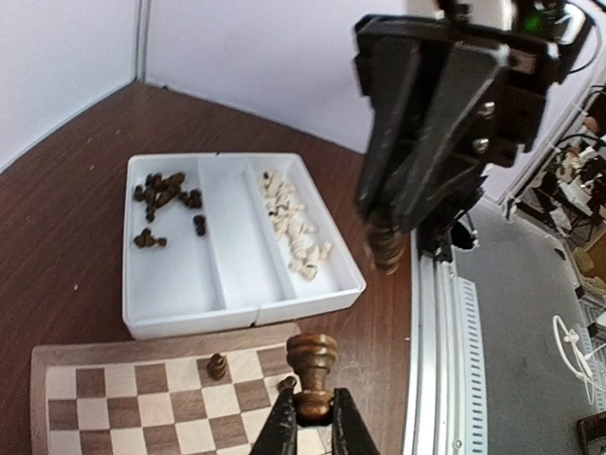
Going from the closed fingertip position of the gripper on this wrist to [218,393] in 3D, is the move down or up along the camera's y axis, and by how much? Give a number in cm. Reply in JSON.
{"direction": "down", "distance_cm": 9.2}

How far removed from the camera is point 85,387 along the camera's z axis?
0.219 m

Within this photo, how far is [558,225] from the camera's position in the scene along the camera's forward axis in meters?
0.813

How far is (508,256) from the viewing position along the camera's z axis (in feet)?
1.938

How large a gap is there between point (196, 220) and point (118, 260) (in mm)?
115

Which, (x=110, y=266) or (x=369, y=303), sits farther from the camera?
(x=369, y=303)

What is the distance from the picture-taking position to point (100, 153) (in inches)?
17.78

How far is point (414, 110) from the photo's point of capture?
127 millimetres

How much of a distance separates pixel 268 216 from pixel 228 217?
5.7 centimetres

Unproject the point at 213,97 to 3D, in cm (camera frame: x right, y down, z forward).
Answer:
(-24.8, -35.0, 72.3)

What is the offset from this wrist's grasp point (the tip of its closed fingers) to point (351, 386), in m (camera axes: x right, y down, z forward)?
(0.043, 0.114, 0.236)

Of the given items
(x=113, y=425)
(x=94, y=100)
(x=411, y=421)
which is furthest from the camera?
(x=94, y=100)

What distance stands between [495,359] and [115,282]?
20.81 inches

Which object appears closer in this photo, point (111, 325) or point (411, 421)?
point (111, 325)

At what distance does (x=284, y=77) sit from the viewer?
65.5 cm

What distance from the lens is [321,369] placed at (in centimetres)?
8.9

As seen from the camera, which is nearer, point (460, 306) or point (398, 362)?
point (398, 362)

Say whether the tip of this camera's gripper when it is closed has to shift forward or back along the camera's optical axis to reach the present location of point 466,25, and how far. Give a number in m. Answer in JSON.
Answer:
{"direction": "forward", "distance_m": 0.019}

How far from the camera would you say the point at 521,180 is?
67.0cm

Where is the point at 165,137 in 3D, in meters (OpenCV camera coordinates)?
(-0.271, -0.181, 0.526)

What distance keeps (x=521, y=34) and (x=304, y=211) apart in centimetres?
39.5

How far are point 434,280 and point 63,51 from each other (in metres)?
0.801

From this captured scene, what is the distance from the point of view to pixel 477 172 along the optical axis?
0.139 metres

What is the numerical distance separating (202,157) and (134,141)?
164 mm

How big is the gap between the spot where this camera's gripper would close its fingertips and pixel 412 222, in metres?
0.071

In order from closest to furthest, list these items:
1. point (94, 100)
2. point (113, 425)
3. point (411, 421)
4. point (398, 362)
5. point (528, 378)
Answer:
point (113, 425), point (411, 421), point (398, 362), point (528, 378), point (94, 100)

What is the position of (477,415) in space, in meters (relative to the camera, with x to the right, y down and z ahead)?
(0.215, 0.232, 0.332)
